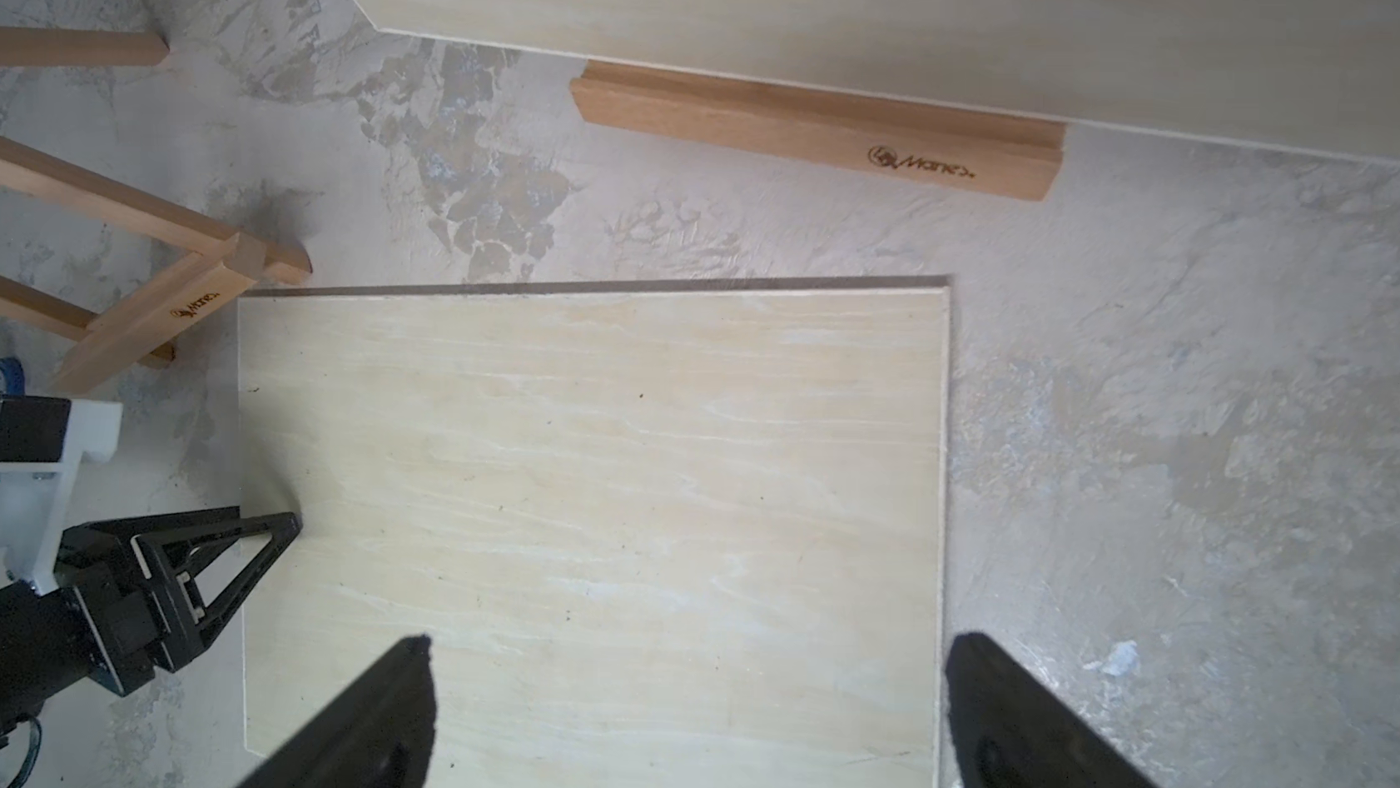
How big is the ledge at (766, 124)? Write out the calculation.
Actual span ≈ 19.0 cm
Opposite edges: (574, 99), (1061, 163)
Span in pixels = √((1061 - 574)² + (163 - 99)²) = 491 px
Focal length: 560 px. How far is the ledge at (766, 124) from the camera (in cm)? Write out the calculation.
Depth = focal length · actual span / span in pixels = 560 · 19.0 / 491 = 21.7 cm
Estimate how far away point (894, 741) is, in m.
0.26
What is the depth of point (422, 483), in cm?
34.7
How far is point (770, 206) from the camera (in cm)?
27.6
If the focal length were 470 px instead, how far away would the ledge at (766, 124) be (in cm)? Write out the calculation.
Depth = focal length · actual span / span in pixels = 470 · 19.0 / 491 = 18.2 cm
